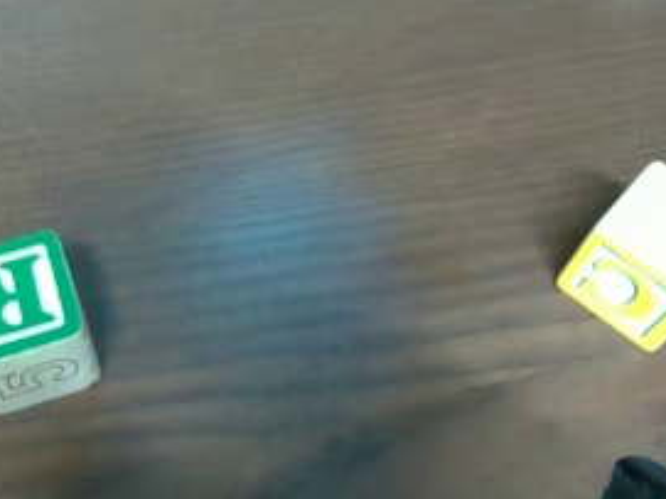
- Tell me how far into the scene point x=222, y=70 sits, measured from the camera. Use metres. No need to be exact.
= 0.26
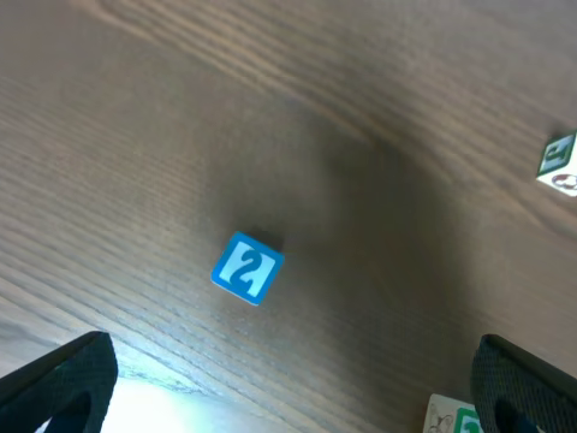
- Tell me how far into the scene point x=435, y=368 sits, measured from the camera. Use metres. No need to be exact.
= 0.24
